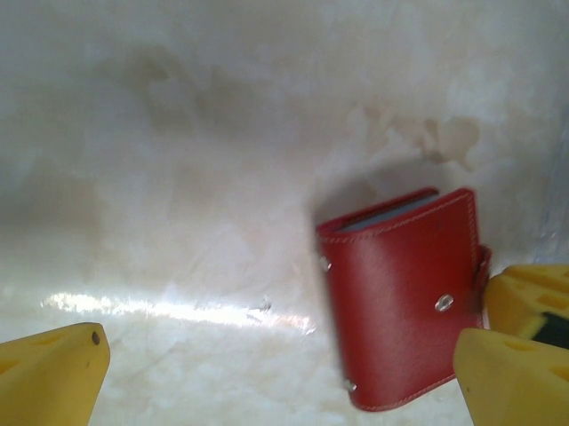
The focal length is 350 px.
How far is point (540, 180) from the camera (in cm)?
21.6
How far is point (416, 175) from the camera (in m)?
0.18
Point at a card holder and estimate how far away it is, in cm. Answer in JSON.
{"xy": [404, 301], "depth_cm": 16.2}
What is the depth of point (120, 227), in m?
0.13
